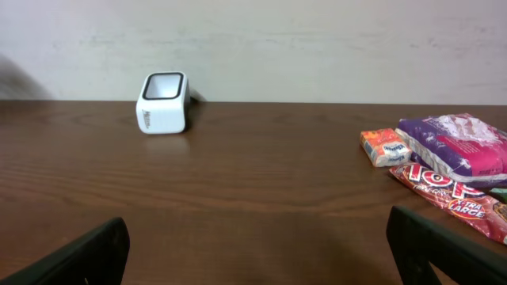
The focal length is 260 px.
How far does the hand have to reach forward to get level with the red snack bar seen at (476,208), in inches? ~6.6 in
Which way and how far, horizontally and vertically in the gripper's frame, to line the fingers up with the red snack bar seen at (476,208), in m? right: 0.260 m and down: 0.122 m
